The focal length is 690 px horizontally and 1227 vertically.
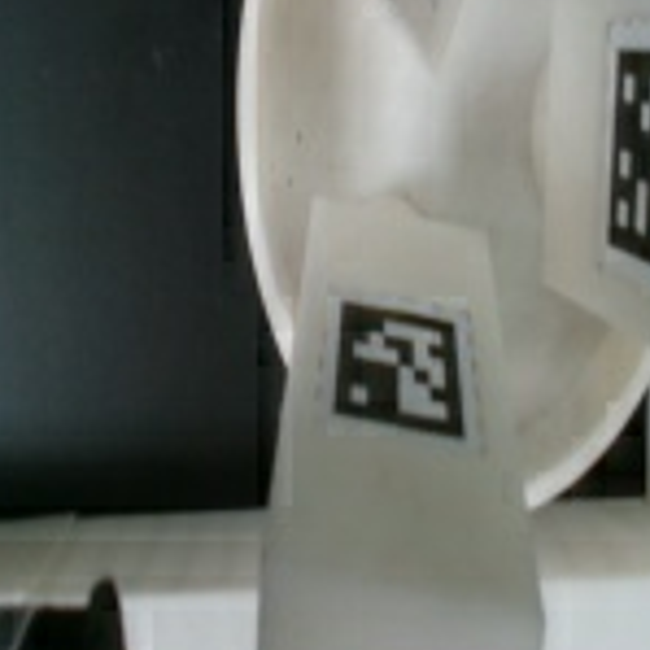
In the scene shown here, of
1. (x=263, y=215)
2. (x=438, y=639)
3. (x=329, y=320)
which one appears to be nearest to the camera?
(x=438, y=639)

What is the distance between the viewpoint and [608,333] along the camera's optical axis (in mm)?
163

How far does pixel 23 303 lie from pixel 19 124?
0.026m

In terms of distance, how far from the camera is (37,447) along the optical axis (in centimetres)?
18.6

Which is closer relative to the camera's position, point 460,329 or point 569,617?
point 460,329

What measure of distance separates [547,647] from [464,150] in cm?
6.8

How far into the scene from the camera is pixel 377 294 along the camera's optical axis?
4.87 inches

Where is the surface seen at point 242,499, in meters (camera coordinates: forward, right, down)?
(0.185, -0.022, 0.026)

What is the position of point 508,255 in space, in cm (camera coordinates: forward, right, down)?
(16.8, 4.5, -1.0)

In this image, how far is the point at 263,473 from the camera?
185mm

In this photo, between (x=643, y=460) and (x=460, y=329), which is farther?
(x=643, y=460)

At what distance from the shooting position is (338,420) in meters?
0.103

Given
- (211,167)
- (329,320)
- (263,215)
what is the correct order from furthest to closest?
(211,167) > (263,215) > (329,320)

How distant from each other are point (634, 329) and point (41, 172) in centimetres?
14.1

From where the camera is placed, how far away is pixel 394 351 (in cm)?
11.4

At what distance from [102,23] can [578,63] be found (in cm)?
11.3

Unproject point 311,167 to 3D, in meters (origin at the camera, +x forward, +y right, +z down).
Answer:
(0.167, -0.003, -0.021)

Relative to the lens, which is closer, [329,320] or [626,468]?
[329,320]

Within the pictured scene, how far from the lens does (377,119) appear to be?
166mm

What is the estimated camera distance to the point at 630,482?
0.179m

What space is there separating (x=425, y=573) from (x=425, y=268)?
4.9 centimetres

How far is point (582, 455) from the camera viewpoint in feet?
0.498

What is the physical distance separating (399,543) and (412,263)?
0.046 metres
